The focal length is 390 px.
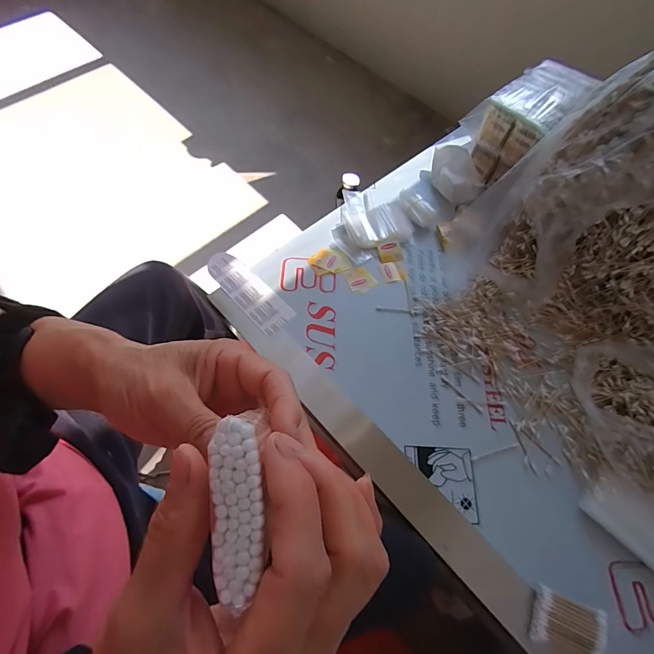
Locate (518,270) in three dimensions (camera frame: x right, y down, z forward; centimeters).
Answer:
(32.0, -9.4, 65.2)

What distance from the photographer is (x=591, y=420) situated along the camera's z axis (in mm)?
526

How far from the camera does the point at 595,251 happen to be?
0.58 meters

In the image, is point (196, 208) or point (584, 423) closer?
point (584, 423)

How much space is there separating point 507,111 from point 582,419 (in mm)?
505

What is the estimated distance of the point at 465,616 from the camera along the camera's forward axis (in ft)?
2.65

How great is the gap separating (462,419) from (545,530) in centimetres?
16.2

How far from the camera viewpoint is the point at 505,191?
0.65m

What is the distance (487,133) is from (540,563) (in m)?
0.67

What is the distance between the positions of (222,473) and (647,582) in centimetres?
60.1

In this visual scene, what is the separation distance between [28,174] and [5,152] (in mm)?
110

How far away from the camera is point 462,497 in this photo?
19.92 inches

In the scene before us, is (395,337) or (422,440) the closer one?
(422,440)

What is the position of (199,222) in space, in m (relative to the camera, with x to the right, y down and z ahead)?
(-0.508, -0.417, 1.555)

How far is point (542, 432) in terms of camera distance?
0.54m

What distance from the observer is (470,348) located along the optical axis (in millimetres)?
590

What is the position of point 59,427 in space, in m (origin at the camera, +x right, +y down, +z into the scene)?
(-0.287, 0.108, 0.418)

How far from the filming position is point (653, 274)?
1.803ft

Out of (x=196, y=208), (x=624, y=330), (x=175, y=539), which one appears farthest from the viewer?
(x=196, y=208)

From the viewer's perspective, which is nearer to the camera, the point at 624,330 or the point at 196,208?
the point at 624,330

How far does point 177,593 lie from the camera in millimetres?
129

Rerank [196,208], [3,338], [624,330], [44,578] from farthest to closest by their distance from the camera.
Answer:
[196,208]
[624,330]
[44,578]
[3,338]

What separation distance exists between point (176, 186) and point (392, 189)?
1.14 meters
